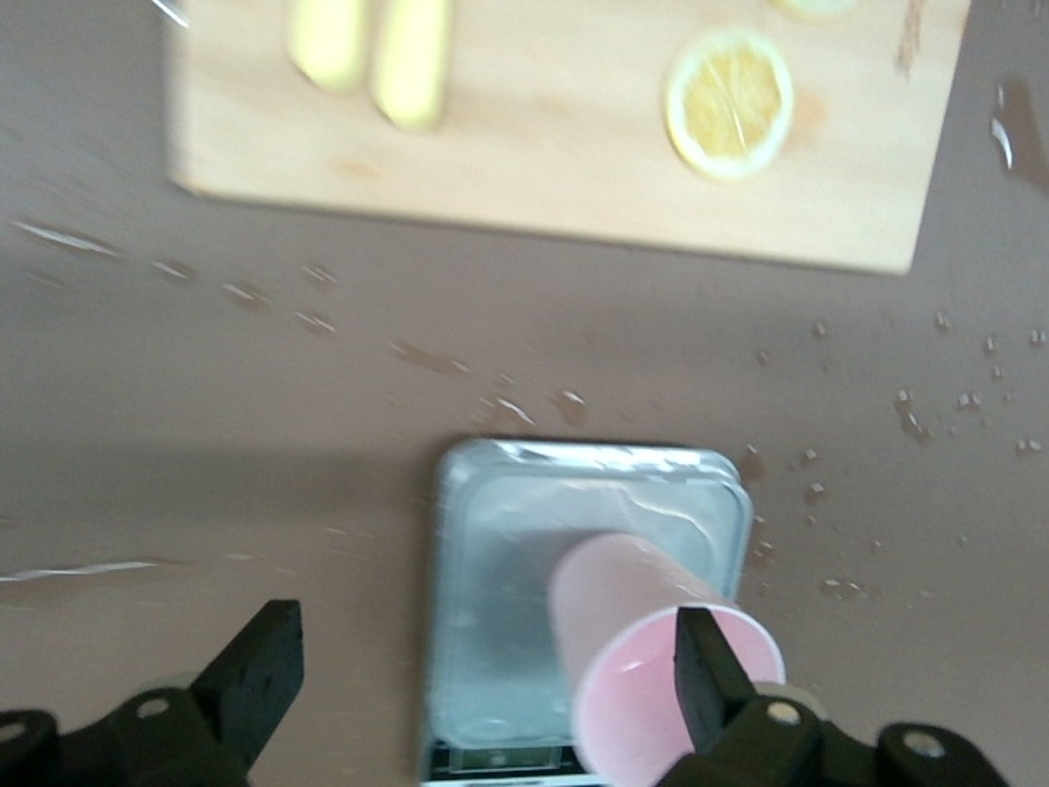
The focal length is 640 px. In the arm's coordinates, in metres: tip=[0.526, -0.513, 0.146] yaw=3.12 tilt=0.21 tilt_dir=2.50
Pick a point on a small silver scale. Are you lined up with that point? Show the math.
Small silver scale: pixel (494, 605)
Where the gripper would land: (459, 487)
Offset right in the image: about 0.013 m
Offset up in the image: about -0.057 m
Image right, in the arm's axes = (cos(yaw), sin(yaw)) = (cos(3.12), sin(3.12)) = (-1.000, 0.022)
Image up, in the arm's axes = (-sin(yaw), cos(yaw)) = (-0.022, -1.000)
Move = offset right * image right + offset up * image up = 0.013 * (-1.000, 0.022) + (-0.057) * (-0.022, -1.000) = (-0.012, 0.057) m
Target = tip + move = (0.526, -0.513) + (-0.012, 0.057) = (0.514, -0.456) m
Distance to move = sqrt((-0.012)^2 + 0.057^2) = 0.058 m
Lined up (within 0.02 m)? 0.058 >= 0.02, so no
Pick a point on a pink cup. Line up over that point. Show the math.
Pink cup: pixel (638, 646)
Where the gripper would land: (459, 487)
Offset right in the image: about 0.056 m
Offset up in the image: about -0.035 m
Image right, in the arm's axes = (cos(yaw), sin(yaw)) = (cos(3.12), sin(3.12)) = (-1.000, 0.022)
Image up, in the arm's axes = (-sin(yaw), cos(yaw)) = (-0.022, -1.000)
Move = offset right * image right + offset up * image up = 0.056 * (-1.000, 0.022) + (-0.035) * (-0.022, -1.000) = (-0.055, 0.036) m
Target = tip + move = (0.526, -0.513) + (-0.055, 0.036) = (0.471, -0.477) m
Distance to move = sqrt((-0.055)^2 + 0.036^2) = 0.066 m
Lined up before the move (within 0.02 m)? 0.066 >= 0.02, so no
